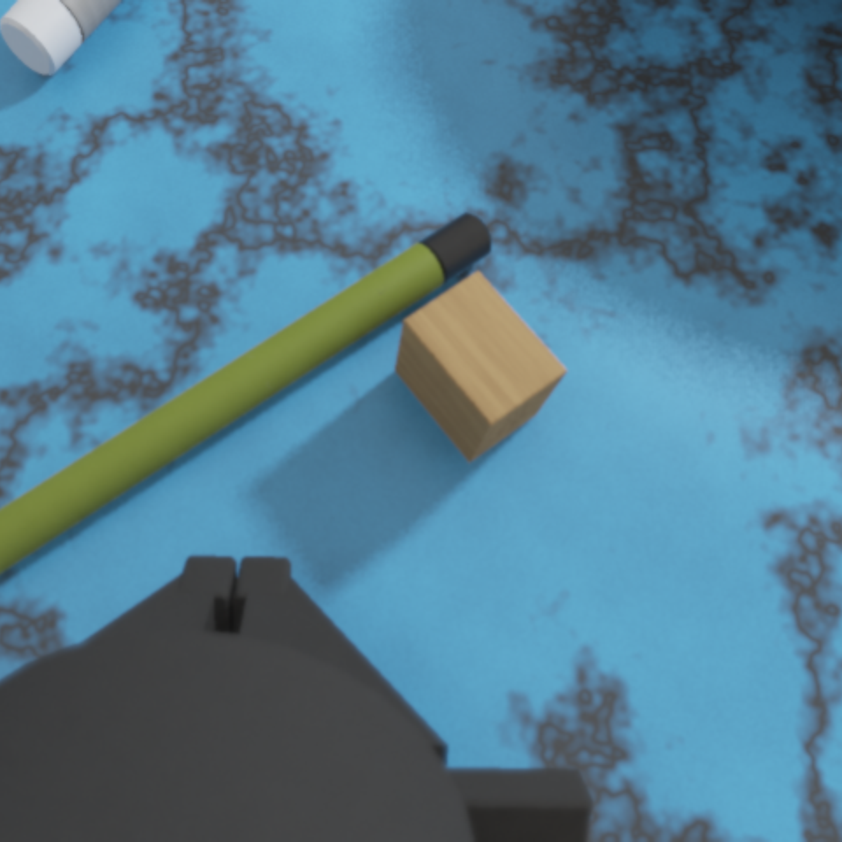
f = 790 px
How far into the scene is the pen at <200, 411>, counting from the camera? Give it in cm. roughly 16.0 centimeters
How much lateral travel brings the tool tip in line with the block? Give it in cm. 4.4 centimeters to the right
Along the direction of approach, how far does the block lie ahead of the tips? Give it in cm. roughly 0.9 centimeters
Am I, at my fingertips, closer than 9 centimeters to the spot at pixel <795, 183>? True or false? false
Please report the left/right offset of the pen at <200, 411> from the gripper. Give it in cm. 0.9 centimeters to the left
